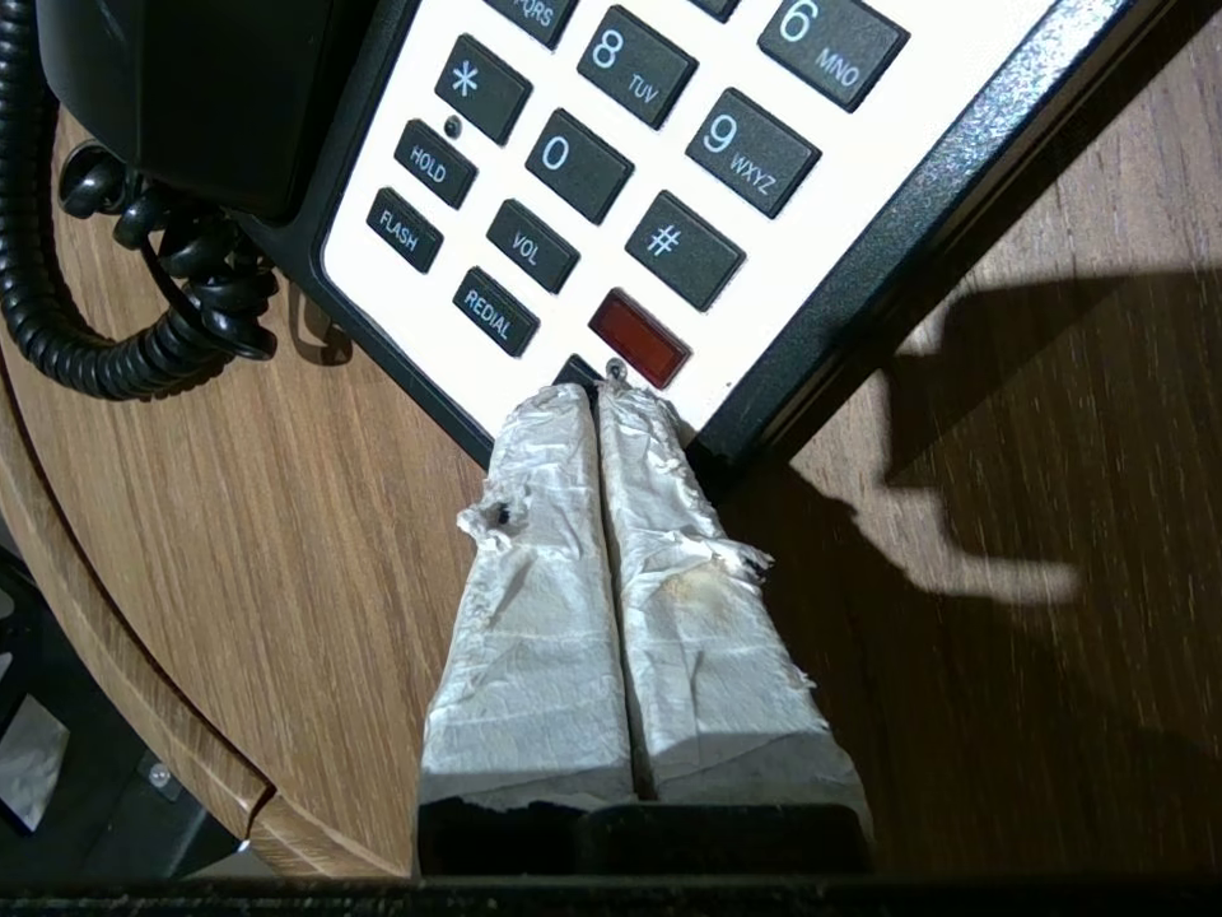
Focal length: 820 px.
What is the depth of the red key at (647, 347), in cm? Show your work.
Real size ≈ 1.5 cm
Endpoints: (602, 305), (676, 374)
Size in pixels = √((676 − 602)² + (374 − 305)²) = 101 px
Depth = focal length × real size ÷ size in pixels = 820 × 1.5 ÷ 101 = 12.2 cm
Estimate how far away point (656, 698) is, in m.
0.078
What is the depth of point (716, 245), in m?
0.108
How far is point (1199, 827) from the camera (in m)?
0.125
